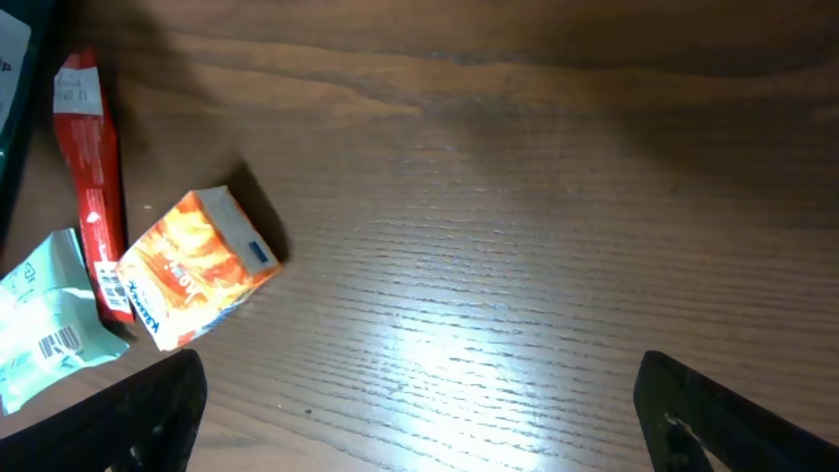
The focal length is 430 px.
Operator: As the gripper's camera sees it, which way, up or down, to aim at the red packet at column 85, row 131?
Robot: up
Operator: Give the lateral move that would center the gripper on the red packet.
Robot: left: 7 inches
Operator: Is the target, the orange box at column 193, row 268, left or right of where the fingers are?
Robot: left
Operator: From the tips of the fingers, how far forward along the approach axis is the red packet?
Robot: about 6 inches
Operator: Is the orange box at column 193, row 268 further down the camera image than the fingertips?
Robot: no
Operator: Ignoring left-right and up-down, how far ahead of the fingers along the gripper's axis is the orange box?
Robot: about 4 inches
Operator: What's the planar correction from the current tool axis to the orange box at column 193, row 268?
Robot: left: 4 inches and down: 1 inch
